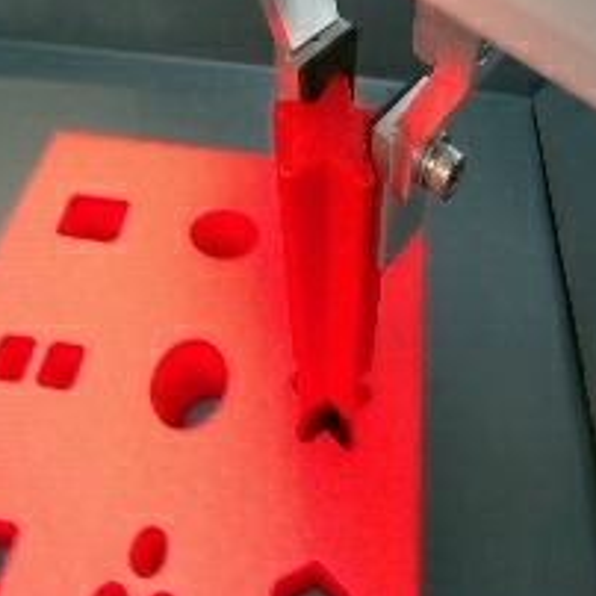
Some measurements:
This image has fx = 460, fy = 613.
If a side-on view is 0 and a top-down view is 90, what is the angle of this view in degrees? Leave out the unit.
56
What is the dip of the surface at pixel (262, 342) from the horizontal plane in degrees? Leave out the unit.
1
